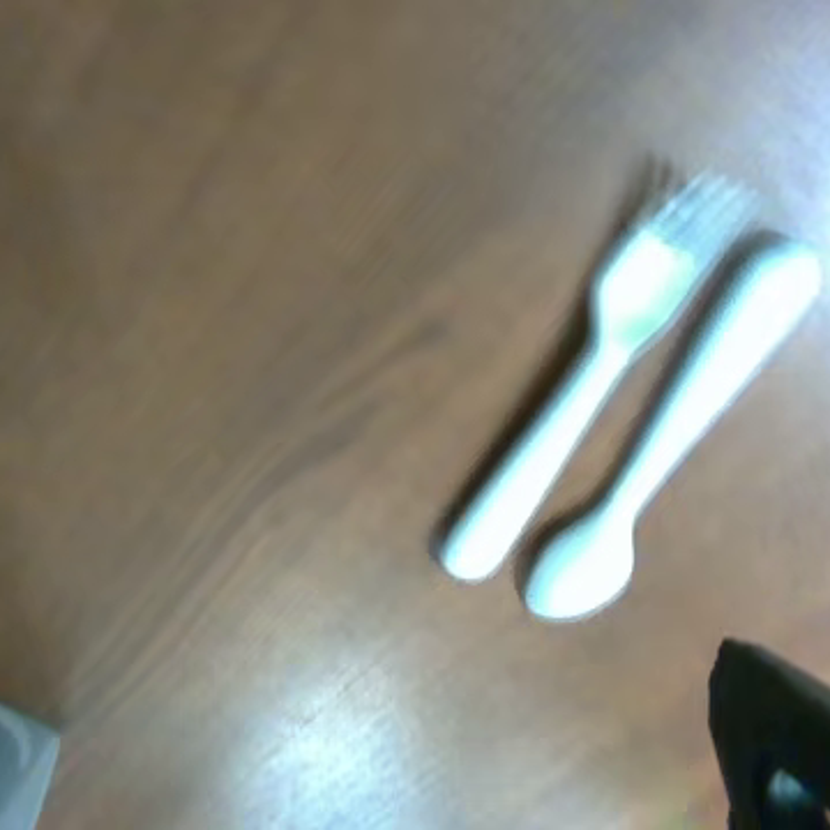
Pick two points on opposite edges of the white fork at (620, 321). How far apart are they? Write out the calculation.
Real span: about 15.8 cm
Edge pixels: (443, 566), (723, 179)
Apparent span = sqrt((723 - 443)^2 + (566 - 179)^2) = 478 px
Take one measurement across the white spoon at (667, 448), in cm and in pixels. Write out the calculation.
Real span: about 15.5 cm
Edge pixels: (549, 618), (807, 250)
Apparent span = sqrt((807 - 549)^2 + (618 - 250)^2) = 449 px
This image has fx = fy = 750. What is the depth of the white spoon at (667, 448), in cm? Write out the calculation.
Depth = focal length * real span / apparent span = 750 * 15.5 / 449 = 25.9 cm
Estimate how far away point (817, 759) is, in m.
0.074
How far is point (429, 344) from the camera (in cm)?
24.7
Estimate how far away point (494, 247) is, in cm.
23.1
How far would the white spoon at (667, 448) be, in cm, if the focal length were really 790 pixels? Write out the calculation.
Depth = focal length * real span / apparent span = 790 * 15.5 / 449 = 27.3 cm
